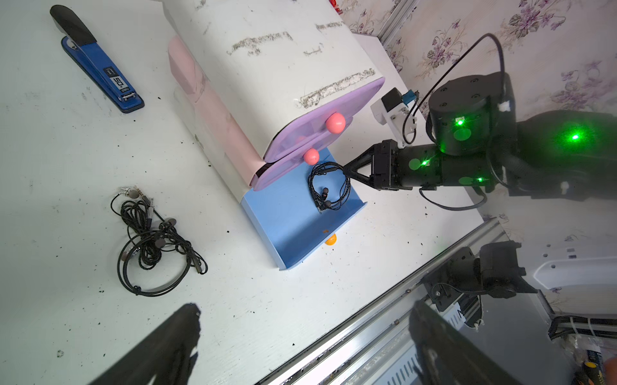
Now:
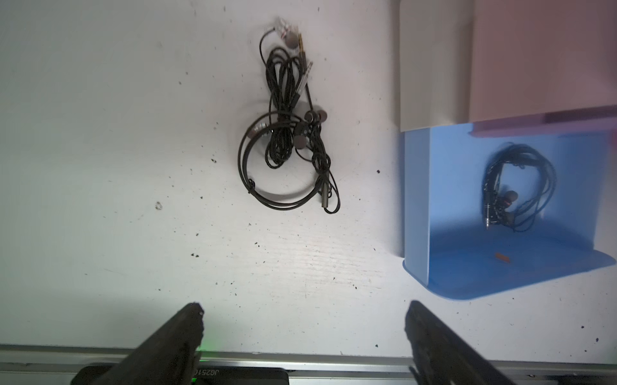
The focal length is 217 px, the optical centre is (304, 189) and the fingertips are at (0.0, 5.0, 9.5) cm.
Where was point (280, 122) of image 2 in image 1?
[143, 239]
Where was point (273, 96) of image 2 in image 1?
[132, 228]
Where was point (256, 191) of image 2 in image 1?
[143, 291]
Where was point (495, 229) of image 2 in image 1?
[325, 213]
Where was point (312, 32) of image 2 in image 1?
[146, 184]
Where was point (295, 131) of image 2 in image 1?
[155, 239]
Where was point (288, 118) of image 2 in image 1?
[148, 234]
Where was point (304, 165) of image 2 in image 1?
[174, 256]
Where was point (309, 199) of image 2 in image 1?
[186, 273]
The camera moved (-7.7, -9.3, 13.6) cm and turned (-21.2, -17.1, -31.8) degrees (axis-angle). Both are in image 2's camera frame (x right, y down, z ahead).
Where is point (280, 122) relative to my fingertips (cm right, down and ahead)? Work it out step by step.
Same point in image 1: (143, 239)
Lens distortion: small
Without the rotation = (143, 239) rotated by (21.2, 17.1, 31.8) degrees = (239, 93)
Parallax in x = 239 - 280 = -41 px
Pixels from centre = 239 - 304 = -65 px
Depth = (focal length * move right - pixels from centre * move ahead) / parallax = (217 * (-7.7) - (-65) * 13.6) / (-41) = (-1670.9 - (-884)) / (-41) = -786.9 / (-41) = 19.2 cm
Right of the camera ~ -2.1 cm
Down from the camera ~ -5.6 cm
From the fingertips = (right, down, depth) - fingertips = (-2.1, -5.6, 19.2) - (0.0, 5.0, 9.5) = (-2.1, -10.6, 9.7) cm
Would the fingertips close on that exact spot? no
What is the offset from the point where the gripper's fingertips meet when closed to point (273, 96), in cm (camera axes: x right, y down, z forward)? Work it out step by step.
Same point in image 1: (132, 228)
Lens distortion: small
Without the rotation = (132, 228) rotated by (21.2, 17.1, 31.8) degrees = (235, 79)
Parallax in x = 235 - 273 = -38 px
Pixels from centre = 235 - 304 = -69 px
Depth = (focal length * move right - pixels from centre * move ahead) / parallax = (217 * (-7.7) - (-69) * 13.6) / (-38) = (-1670.9 - (-938.4)) / (-38) = -732.5 / (-38) = 19.3 cm
Right of the camera ~ -2.7 cm
Down from the camera ~ -7.8 cm
From the fingertips = (right, down, depth) - fingertips = (-2.7, -7.8, 19.3) - (0.0, 5.0, 9.5) = (-2.7, -12.8, 9.8) cm
Would the fingertips close on that exact spot? no
